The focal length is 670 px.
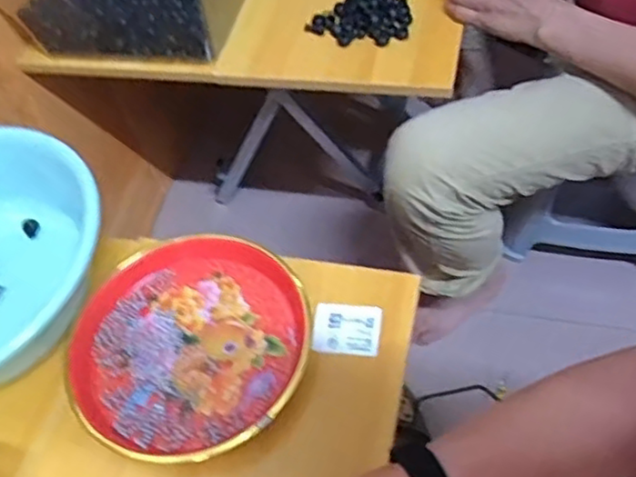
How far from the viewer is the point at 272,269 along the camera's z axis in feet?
2.111

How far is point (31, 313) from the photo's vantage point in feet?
2.150

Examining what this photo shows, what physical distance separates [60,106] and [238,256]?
1.624ft

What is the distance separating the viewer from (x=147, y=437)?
559 mm

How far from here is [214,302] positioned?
63.6 centimetres

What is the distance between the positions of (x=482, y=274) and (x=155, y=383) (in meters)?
0.524

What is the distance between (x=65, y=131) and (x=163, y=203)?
308mm

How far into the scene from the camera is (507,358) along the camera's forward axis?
107.7 centimetres

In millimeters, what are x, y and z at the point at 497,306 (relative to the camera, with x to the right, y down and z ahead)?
(298, 114, 1113)

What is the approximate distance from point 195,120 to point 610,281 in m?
0.841

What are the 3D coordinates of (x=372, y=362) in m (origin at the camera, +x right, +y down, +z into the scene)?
(0.049, 0.111, 0.595)

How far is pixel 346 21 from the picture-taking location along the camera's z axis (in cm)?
83.6

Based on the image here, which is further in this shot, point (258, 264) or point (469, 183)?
point (469, 183)

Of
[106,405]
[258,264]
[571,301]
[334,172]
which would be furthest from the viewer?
[334,172]

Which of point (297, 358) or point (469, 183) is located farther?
point (469, 183)

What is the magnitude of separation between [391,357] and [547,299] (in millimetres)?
607

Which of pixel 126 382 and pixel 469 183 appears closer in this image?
pixel 126 382

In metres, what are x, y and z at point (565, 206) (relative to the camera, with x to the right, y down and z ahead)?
(0.424, -0.054, 1.151)

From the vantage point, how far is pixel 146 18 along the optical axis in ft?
2.854

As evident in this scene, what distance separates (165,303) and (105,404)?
0.357ft

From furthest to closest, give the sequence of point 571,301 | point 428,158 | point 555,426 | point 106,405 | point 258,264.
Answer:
point 571,301 → point 428,158 → point 258,264 → point 106,405 → point 555,426

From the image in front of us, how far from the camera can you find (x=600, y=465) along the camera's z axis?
0.432m

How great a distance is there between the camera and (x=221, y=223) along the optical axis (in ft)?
4.248
